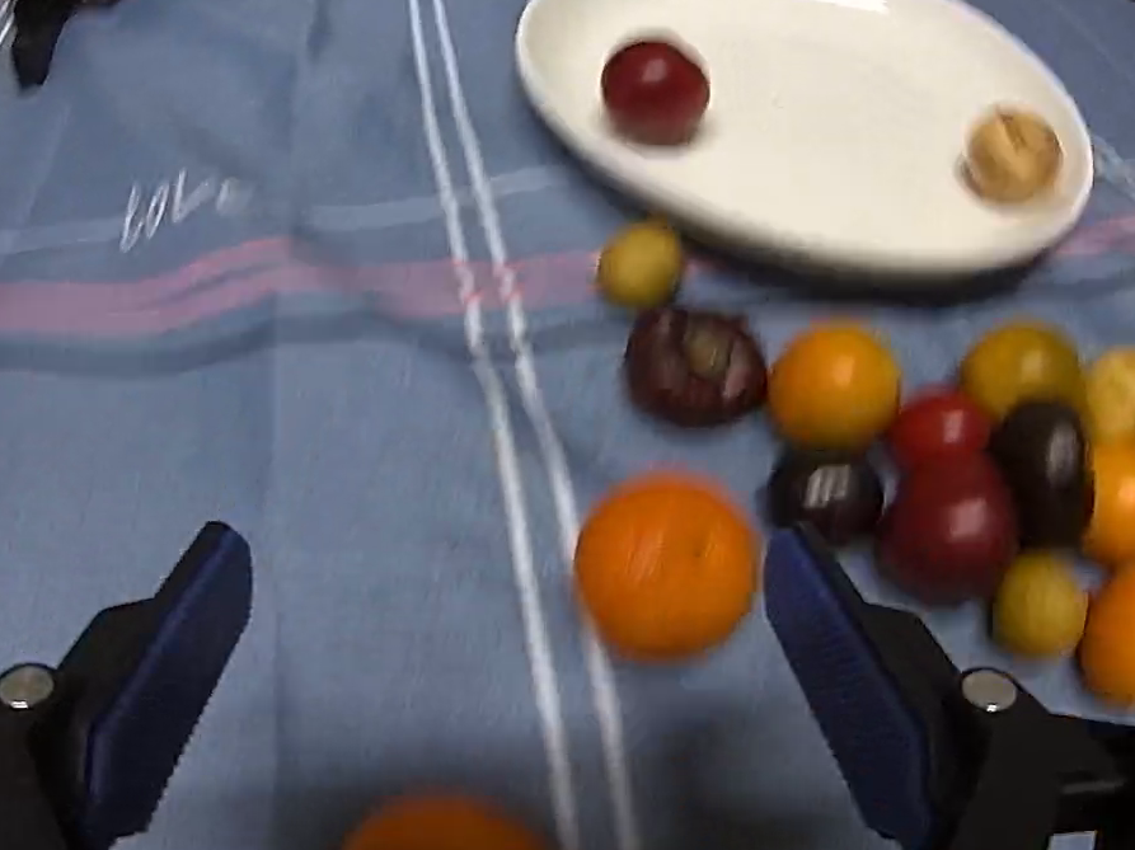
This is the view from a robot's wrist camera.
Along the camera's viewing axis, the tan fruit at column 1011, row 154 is 256 mm out.
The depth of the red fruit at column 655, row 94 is 264 mm.
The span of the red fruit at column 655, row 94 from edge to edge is 39 mm.
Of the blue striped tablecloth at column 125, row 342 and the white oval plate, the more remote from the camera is the white oval plate.
